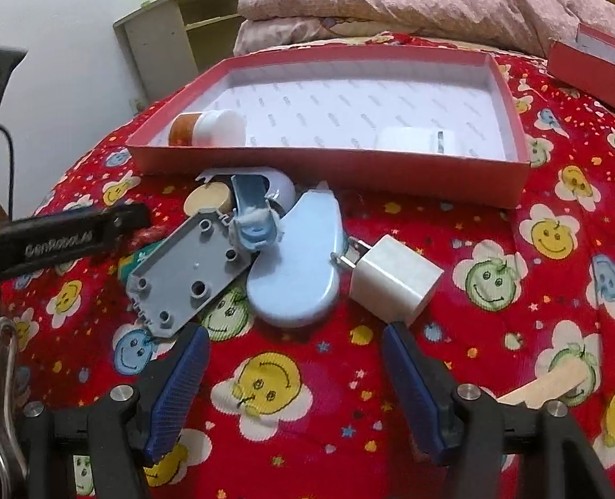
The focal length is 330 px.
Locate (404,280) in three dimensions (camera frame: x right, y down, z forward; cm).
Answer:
(3.6, 1.1, 11.6)

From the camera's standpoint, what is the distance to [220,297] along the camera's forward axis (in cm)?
15.3

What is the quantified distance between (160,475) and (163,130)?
0.267m

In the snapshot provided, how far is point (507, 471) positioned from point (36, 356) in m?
0.259

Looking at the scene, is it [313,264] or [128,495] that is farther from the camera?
[313,264]

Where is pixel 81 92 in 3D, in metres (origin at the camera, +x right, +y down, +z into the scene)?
(-0.967, -0.674, 1.038)

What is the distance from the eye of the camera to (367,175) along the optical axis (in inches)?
6.68

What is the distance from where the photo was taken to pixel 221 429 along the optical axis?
113mm

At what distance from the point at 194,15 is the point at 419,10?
4.075 ft

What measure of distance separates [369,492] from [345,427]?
0.028 metres

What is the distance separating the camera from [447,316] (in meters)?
0.128

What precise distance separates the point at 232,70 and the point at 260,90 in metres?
0.055

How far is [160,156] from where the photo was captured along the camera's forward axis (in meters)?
0.215

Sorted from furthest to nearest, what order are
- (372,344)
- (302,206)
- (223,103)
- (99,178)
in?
(223,103), (99,178), (302,206), (372,344)

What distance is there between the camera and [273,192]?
166mm

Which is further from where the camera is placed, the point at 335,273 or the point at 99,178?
the point at 99,178

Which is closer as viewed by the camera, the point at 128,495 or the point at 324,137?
the point at 128,495

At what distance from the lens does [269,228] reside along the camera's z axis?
13.7 centimetres

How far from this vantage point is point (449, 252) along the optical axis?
0.147 meters

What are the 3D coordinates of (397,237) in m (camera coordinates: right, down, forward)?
(0.045, -0.006, 0.158)

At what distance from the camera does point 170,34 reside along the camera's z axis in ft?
3.527

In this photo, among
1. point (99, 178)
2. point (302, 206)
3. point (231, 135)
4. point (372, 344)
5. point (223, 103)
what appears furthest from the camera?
point (223, 103)
